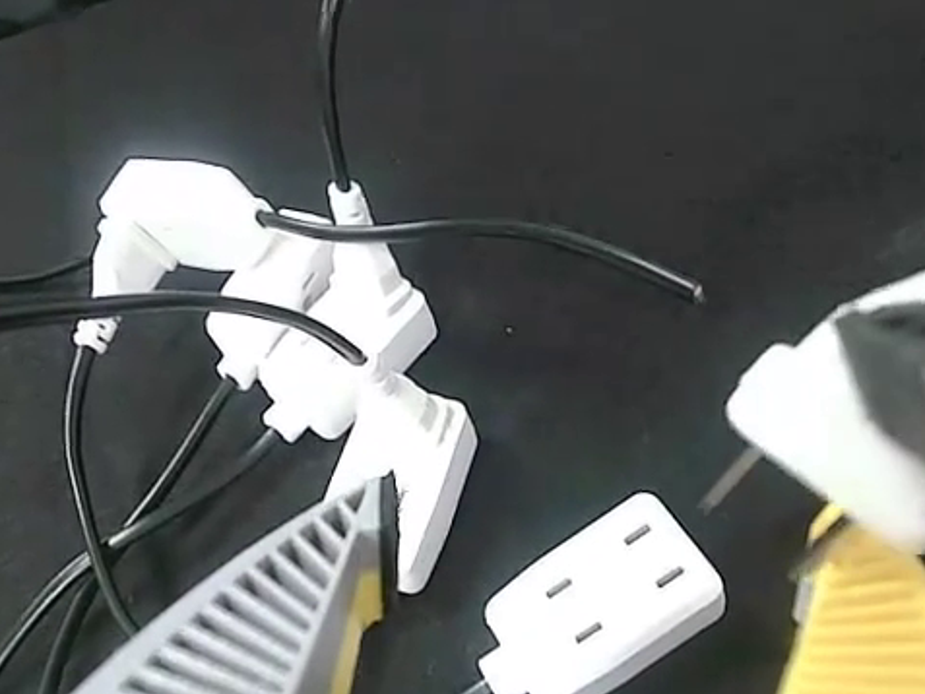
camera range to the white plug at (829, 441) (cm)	10
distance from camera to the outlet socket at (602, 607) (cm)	20
